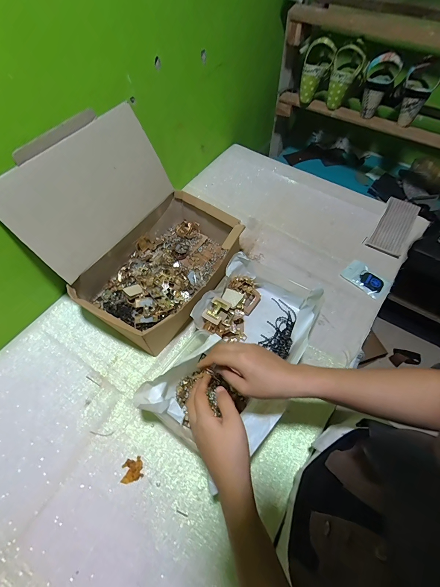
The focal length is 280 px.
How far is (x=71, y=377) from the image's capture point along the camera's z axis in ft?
1.76

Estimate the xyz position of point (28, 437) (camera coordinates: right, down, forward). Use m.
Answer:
(-0.333, 0.250, 0.481)

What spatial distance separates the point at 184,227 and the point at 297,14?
0.62 metres

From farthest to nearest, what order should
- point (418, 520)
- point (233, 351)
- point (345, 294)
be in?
point (345, 294) → point (233, 351) → point (418, 520)

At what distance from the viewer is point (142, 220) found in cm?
60.3

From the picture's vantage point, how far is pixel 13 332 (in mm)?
568

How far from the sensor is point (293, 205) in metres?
0.75

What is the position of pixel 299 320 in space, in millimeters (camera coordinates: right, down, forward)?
(153, 52, 533)

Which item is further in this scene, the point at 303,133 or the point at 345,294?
the point at 303,133

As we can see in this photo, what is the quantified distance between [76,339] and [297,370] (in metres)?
0.45

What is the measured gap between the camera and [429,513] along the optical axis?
0.724ft

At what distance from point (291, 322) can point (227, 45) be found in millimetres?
713

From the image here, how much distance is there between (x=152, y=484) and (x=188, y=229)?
0.54m

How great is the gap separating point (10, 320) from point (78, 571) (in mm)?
437

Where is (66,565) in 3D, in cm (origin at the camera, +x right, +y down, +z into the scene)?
(-22.3, 39.5, 40.1)

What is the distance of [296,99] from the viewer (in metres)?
0.84

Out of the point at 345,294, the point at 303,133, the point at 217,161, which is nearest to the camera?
the point at 345,294

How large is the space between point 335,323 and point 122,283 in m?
0.47

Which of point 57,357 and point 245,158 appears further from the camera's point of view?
point 245,158

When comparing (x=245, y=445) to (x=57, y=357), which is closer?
(x=245, y=445)

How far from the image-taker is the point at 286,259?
2.202 ft

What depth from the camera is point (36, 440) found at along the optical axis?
1.571 ft

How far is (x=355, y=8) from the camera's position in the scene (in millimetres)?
719
